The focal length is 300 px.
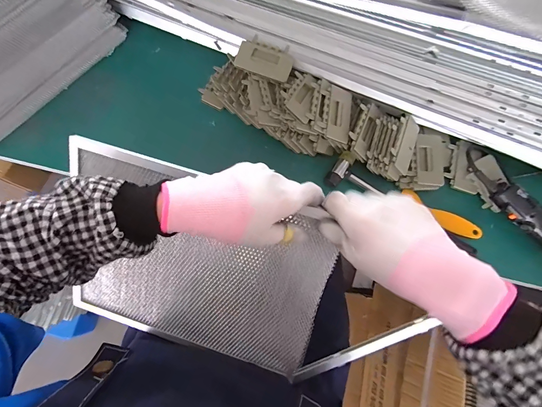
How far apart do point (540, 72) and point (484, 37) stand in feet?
0.308

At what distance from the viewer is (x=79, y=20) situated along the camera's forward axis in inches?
17.83

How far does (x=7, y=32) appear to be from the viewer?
1.271 ft

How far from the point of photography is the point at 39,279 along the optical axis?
0.254m

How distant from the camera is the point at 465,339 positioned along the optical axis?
9.20 inches

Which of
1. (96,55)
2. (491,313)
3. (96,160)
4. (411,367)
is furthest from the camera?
(411,367)

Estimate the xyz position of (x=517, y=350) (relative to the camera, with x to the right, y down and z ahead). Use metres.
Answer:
(0.173, 0.103, 0.217)

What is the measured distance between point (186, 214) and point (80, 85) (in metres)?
0.438

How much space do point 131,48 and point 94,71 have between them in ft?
0.257

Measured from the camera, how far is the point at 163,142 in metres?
0.513

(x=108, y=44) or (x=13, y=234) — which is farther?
(x=108, y=44)

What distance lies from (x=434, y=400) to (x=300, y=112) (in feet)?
1.774

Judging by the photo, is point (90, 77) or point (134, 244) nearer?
point (134, 244)

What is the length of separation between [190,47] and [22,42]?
0.795 feet

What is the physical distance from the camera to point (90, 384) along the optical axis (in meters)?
0.221

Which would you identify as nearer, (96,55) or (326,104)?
(326,104)

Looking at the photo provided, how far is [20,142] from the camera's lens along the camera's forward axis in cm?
50.5

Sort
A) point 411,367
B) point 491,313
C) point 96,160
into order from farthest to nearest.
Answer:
point 411,367 > point 96,160 > point 491,313

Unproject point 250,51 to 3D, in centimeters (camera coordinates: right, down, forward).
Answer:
(-3.2, -22.9, 45.3)

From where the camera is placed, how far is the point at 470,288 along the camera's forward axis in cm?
23.6

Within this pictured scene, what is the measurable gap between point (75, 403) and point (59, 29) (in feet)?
1.623

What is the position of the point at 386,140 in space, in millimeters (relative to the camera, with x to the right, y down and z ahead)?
(171, -94, 455)

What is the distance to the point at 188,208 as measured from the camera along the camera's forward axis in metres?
0.249
